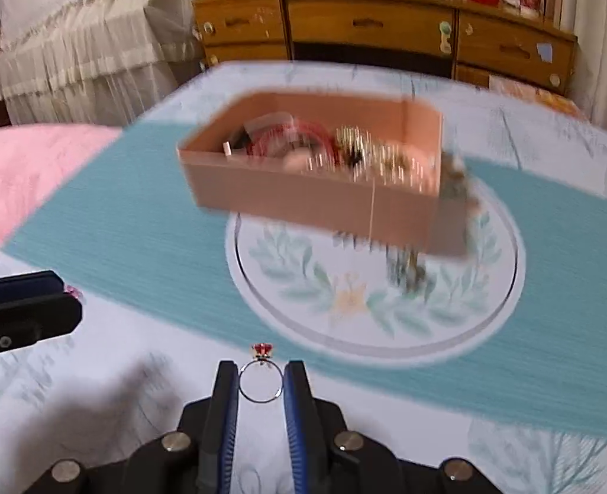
Please tell me the depth of point 289,391 as seen from the camera. Round it. Tell me briefly.
Answer: I'd estimate 10 cm.
How much more remote from the camera is point 77,23 than point 292,425? Round it. Tell me briefly.
Answer: Just about 99 cm.
Out of point 355,265 and point 7,237, which is closer in? Tell me briefly.
Answer: Closer: point 355,265
how far is point 500,352 from point 64,429 in real life
Round it. Tell me briefly.
Answer: Roughly 24 cm.
How far away from the viewer does point 500,352 sit? Round it. Tell me briefly.
Answer: Approximately 17 cm.
Guess how far point 64,429 is from the lens. Round it. Tell me briefly.
Answer: I'd estimate 14 cm.
